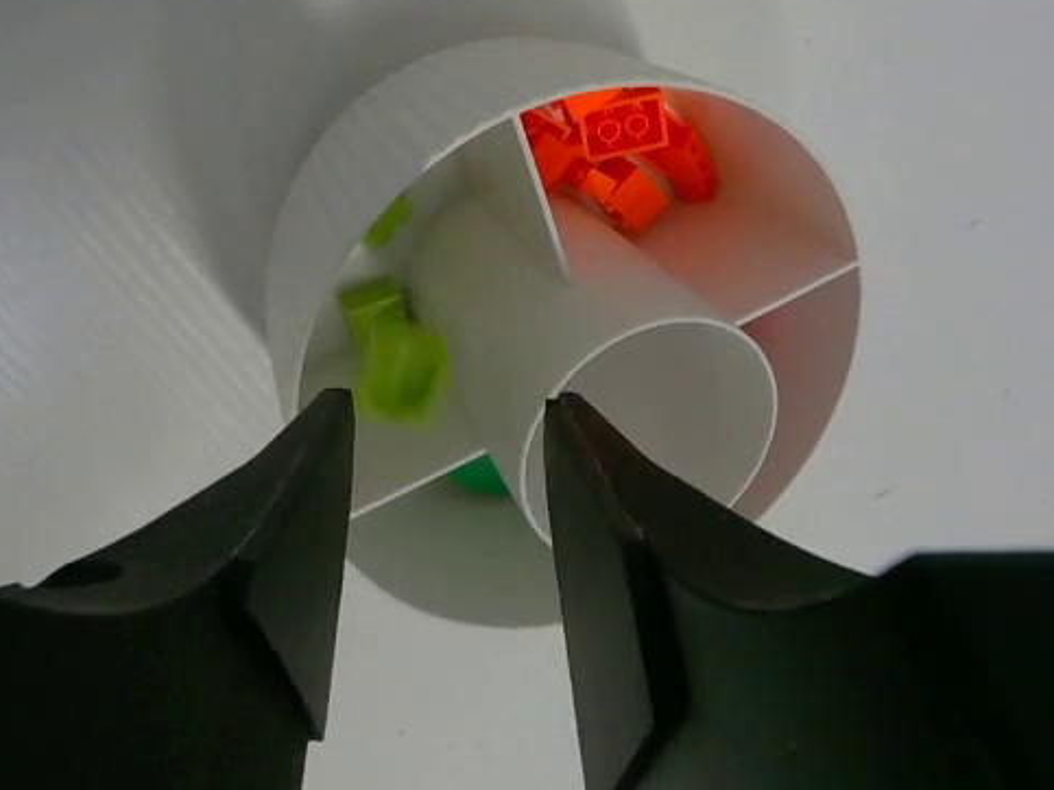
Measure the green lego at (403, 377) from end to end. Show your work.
True size ≈ 2.5 cm
Edges: (392, 419), (417, 326)
Size in the image = √((417 − 392)² + (419 − 326)²) = 96 px
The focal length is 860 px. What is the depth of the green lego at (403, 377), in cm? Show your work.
Depth = focal length × true size / size in the image = 860 × 2.5 / 96 = 22.4 cm
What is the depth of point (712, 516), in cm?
8.8
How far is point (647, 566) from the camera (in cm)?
7.3
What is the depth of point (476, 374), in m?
0.191
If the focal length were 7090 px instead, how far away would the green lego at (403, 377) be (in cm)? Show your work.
Depth = focal length × true size / size in the image = 7090 × 2.5 / 96 = 184.6 cm
